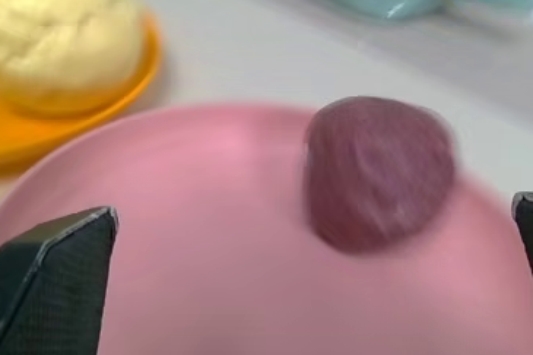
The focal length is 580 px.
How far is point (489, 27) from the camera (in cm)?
45.4
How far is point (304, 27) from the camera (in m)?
0.396
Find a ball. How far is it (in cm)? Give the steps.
Pixel: (380, 173)
Opposite edges: (303, 175), (456, 175)
Size in pixels = 456 - 303 = 153 px
Actual size: about 5.5 cm
Distance = focal length * actual size / size in pixels = 580 * 5.5 / 153 = 20.8 cm
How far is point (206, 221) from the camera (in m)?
0.219
